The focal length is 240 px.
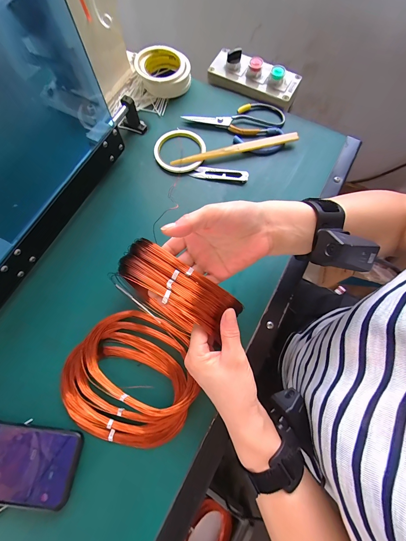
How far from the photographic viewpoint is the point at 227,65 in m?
0.47

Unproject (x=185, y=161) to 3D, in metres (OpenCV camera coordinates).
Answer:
(-0.032, -0.193, 0.425)

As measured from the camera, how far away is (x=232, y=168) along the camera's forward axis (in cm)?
42.4

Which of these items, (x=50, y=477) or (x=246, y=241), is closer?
(x=246, y=241)

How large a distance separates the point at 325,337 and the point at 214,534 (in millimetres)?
774

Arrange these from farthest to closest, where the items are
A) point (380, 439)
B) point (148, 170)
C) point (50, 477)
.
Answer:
point (148, 170) → point (50, 477) → point (380, 439)

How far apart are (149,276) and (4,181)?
35.6 cm

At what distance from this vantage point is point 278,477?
22.8 centimetres

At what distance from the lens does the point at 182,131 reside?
1.471 feet

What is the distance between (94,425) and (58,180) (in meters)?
0.38

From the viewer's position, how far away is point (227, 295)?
271 millimetres

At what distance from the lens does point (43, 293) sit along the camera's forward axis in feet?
1.42

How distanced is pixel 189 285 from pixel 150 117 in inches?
15.00

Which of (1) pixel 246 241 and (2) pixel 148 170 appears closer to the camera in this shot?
(1) pixel 246 241

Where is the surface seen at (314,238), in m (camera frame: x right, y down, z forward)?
(0.121, -0.034, 0.259)

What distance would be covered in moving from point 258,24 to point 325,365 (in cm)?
118.1

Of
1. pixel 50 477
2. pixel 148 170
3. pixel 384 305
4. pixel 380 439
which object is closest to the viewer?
pixel 380 439

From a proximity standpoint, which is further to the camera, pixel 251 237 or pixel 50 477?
pixel 50 477

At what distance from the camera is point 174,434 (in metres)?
0.30

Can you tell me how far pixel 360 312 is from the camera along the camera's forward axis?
25.2 cm

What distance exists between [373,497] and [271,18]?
3.887ft

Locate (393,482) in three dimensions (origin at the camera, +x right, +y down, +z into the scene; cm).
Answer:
(13.5, 15.0, 17.0)

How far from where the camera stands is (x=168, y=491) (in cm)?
29.7
